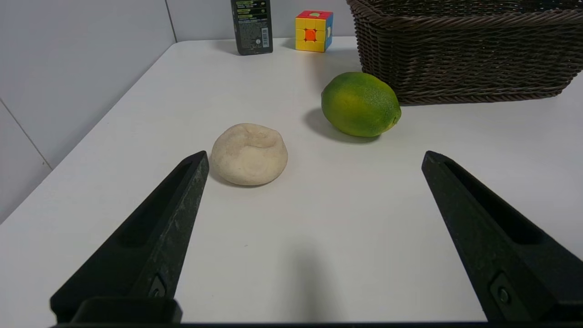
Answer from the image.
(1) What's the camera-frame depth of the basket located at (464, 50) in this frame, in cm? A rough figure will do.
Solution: 31 cm.
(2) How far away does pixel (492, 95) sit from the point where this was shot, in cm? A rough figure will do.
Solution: 36 cm.
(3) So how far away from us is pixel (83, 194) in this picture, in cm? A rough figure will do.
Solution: 26 cm.
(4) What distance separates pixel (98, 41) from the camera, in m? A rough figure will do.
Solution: 0.37 m.
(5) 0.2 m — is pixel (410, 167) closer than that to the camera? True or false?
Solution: False.
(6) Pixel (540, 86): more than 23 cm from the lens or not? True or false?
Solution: True.
